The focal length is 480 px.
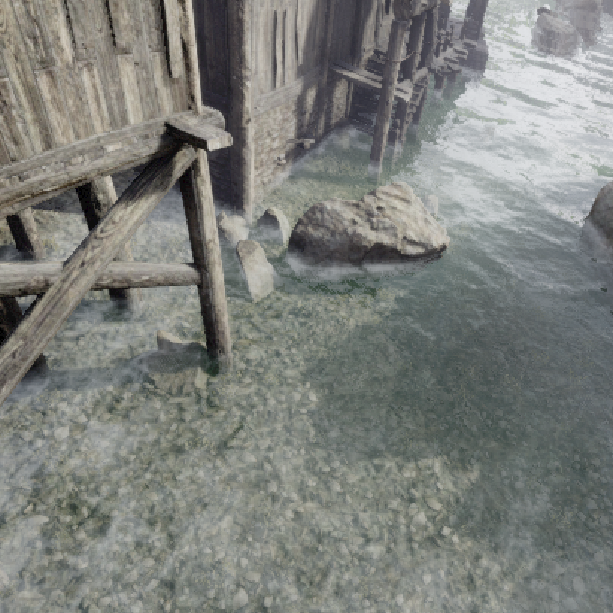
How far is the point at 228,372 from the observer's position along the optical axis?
932 cm

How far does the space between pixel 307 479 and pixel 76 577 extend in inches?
136

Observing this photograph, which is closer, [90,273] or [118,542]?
[90,273]

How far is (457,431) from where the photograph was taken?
886cm

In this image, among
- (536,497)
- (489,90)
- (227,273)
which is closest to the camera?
(536,497)

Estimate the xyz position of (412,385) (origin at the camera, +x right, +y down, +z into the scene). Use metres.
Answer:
(2.25, 1.70, 9.72)

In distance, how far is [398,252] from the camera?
11.6m

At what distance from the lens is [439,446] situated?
8496mm

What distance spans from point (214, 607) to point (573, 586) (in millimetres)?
5452

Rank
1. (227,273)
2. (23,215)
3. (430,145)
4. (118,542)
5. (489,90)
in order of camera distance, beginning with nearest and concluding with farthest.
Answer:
(118,542) → (23,215) → (227,273) → (430,145) → (489,90)

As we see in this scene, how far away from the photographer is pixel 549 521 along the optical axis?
7.43 metres

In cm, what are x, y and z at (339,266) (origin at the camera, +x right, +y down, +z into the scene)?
(84, -89, 1160)

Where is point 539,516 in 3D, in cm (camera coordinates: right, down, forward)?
(405, 366, 749)

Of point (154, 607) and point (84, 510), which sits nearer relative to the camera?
point (154, 607)

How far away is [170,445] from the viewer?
26.4 feet

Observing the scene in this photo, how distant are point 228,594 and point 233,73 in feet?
33.5

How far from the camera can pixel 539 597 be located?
21.0ft

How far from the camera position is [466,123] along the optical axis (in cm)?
2236

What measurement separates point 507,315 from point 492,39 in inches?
1349

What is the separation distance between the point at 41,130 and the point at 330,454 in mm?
6019

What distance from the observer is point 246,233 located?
1269 centimetres

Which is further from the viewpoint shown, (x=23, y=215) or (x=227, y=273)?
(x=227, y=273)

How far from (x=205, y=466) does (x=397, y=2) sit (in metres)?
13.2
